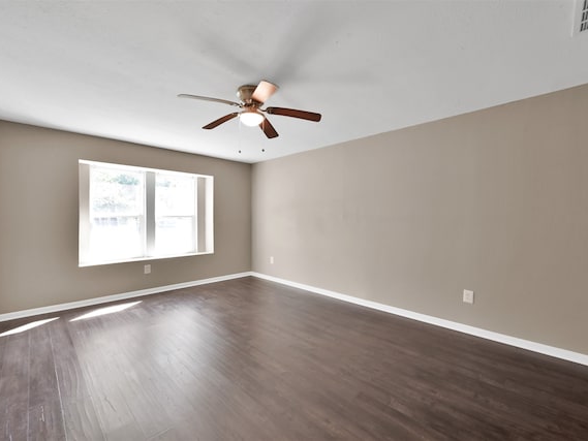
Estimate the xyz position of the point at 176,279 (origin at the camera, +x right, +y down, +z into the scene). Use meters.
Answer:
(-2.04, 1.01, 4.54)

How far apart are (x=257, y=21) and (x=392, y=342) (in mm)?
2887

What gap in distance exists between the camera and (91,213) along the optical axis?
3.87m

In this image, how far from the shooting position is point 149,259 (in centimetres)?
420

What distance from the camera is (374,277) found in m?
3.65

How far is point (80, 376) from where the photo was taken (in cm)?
202

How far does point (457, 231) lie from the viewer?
2.95 meters

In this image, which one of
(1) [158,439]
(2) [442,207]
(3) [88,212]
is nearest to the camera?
(1) [158,439]

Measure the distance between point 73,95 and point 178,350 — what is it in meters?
2.55

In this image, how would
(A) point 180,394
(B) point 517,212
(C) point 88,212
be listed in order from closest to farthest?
(A) point 180,394, (B) point 517,212, (C) point 88,212

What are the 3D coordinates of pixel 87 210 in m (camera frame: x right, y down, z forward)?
(-2.98, -0.15, 3.77)

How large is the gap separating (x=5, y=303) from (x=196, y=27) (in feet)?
12.6

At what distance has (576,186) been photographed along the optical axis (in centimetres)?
230

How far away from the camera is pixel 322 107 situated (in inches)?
108

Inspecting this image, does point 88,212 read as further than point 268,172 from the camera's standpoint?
No

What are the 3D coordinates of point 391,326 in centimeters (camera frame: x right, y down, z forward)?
(111, 121, 303)

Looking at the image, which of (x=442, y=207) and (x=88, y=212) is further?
(x=88, y=212)

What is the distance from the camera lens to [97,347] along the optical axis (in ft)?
8.11

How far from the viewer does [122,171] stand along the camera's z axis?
13.7 ft

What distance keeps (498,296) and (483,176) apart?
48.9 inches

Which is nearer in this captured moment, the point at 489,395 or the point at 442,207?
the point at 489,395

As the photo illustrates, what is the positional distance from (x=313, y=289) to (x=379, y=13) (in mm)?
3742

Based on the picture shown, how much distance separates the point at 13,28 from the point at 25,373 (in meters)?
2.45
